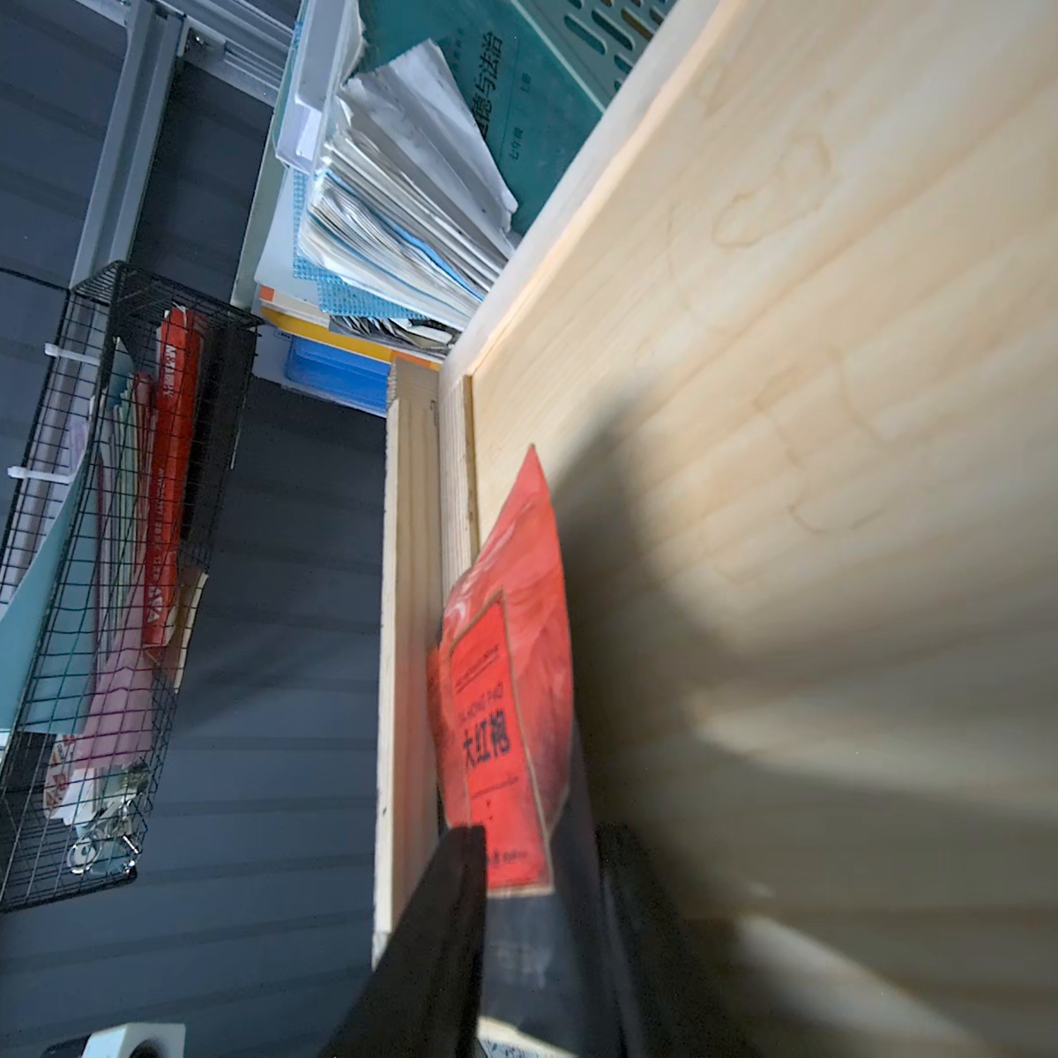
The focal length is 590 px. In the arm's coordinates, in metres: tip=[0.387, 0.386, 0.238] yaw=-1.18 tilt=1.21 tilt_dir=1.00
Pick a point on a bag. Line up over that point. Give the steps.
Bag: at (503, 725)
Where the gripper would land: (549, 857)
Gap right in the image ≈ -0.010 m
Gap up in the image ≈ 0.019 m
Image right, in the arm's axes = (cos(yaw), sin(yaw)) = (cos(-1.18), sin(-1.18)) = (0.381, -0.925)
Image up, in the arm's axes = (-sin(yaw), cos(yaw)) = (0.925, 0.381)
Move = gap right * image right + gap up * image up = -0.010 * (0.381, -0.925) + 0.019 * (0.925, 0.381) = (0.014, 0.016) m
Goal = tip + move = (0.387, 0.386) + (0.014, 0.016) = (0.401, 0.402) m
Length of the move = sqrt(0.014^2 + 0.016^2) = 0.021 m
Already lined up (within 0.02 m)? 0.021 >= 0.02, so no
